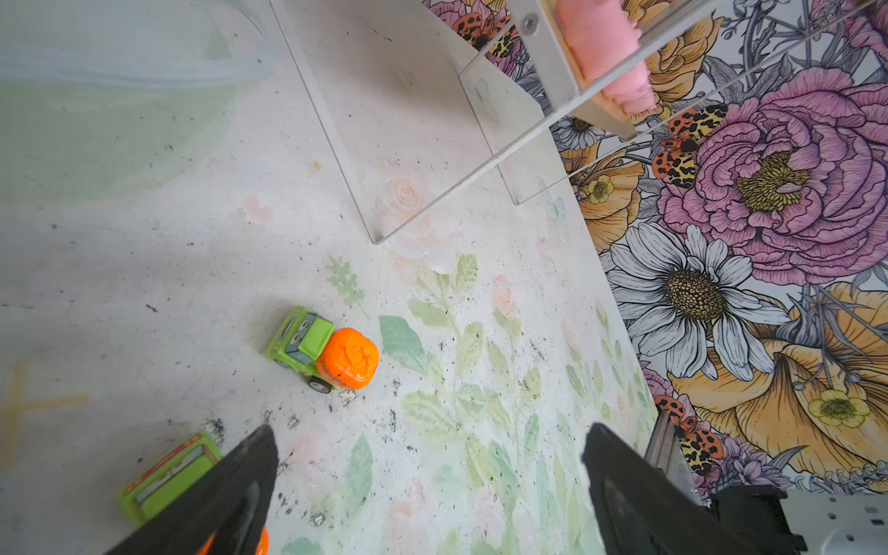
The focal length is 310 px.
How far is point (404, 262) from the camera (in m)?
0.259
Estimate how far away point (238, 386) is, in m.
0.151
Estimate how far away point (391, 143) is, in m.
0.301
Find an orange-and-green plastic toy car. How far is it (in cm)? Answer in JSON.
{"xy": [337, 357], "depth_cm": 15.5}
